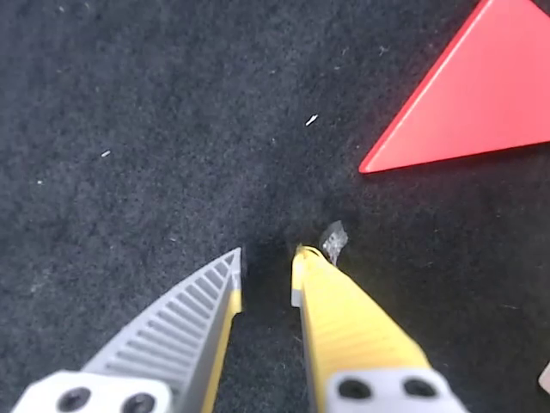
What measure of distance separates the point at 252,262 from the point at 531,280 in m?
0.097

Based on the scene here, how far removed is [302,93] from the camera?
0.408ft

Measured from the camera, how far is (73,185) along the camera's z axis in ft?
0.424

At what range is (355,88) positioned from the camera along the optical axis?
124mm

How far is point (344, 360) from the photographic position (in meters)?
0.082

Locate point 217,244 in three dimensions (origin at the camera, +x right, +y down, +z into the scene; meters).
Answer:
(-0.016, 0.015, 0.132)

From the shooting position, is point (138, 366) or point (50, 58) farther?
point (50, 58)

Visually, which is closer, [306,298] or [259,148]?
[306,298]

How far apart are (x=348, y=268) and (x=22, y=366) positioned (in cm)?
12.1

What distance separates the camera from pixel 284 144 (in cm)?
12.7

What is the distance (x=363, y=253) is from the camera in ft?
0.438

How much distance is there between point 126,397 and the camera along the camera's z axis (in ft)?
0.227

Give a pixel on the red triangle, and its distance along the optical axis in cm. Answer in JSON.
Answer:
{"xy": [481, 95], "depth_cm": 11.6}

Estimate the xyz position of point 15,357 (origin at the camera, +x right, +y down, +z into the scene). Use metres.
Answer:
(-0.089, 0.056, 0.140)

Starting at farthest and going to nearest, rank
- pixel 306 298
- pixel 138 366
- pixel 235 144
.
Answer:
pixel 235 144 > pixel 306 298 > pixel 138 366

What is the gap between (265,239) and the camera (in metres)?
0.132

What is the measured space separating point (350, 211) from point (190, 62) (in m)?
0.070

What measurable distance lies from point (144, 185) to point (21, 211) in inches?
1.68
